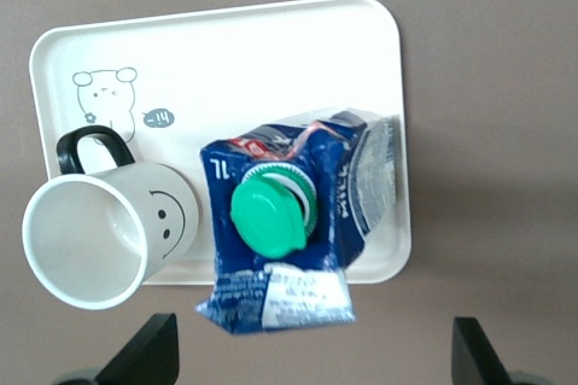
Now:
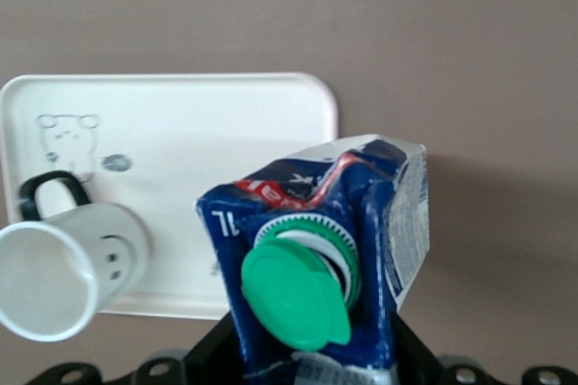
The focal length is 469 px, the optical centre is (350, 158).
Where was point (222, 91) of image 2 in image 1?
[270, 26]
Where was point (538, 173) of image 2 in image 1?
out of view
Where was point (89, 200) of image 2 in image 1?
[133, 160]
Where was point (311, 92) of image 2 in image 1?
[376, 16]
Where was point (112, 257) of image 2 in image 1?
[162, 214]
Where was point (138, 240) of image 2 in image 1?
[186, 201]
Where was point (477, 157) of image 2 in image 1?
[565, 77]
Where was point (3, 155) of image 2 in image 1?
[39, 118]
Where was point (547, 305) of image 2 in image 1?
out of view
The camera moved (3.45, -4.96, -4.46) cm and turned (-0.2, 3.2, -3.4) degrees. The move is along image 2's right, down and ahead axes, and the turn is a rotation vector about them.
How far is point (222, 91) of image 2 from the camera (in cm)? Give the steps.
Match in image 1: (270, 26)
Lens distortion: small
With the camera's turn undone = (270, 26) rotated by (0.2, -3.2, 3.4) degrees = (251, 17)
Disparity in y = 17 - 91 = -74 px
Pixels from centre = 17 - 158 = -141 px
Depth = (focal length · move down - pixels from centre · move ahead) / disparity = (469 · (-4.96) - (-141) · (-4.46)) / (-74) = (-2326.24 - 628.86) / (-74) = -2955.1 / (-74) = 39.9 cm
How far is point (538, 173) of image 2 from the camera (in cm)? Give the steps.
Match in image 1: out of view, so can't triangulate
Depth ≈ 38.3 cm
